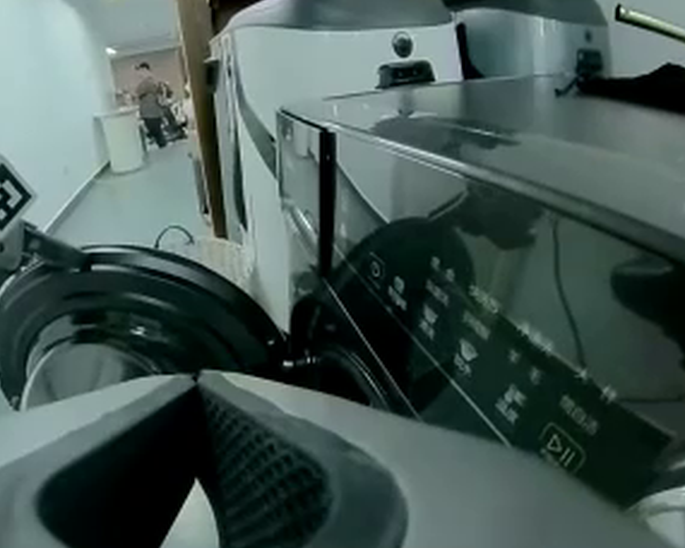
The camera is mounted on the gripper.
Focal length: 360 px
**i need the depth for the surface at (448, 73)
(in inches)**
30.8 in

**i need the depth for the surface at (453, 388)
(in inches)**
7.2 in

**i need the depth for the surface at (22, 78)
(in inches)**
62.6 in

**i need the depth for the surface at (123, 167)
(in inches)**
132.1 in

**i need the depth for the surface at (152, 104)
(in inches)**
130.7 in

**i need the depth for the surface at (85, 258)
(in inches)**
14.3 in

